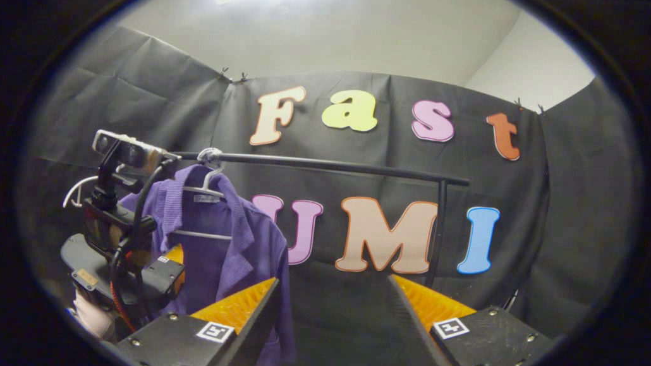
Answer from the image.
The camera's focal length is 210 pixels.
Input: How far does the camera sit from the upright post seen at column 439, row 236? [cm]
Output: About 33.7 cm from the camera.
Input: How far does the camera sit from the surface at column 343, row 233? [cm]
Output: About 73.5 cm from the camera.
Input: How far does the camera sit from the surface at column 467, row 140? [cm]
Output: About 70.8 cm from the camera.
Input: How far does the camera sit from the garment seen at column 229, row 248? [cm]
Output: About 37.1 cm from the camera.
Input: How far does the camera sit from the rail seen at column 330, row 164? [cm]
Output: About 37.1 cm from the camera.
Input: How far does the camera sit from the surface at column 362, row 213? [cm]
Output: About 71.4 cm from the camera.
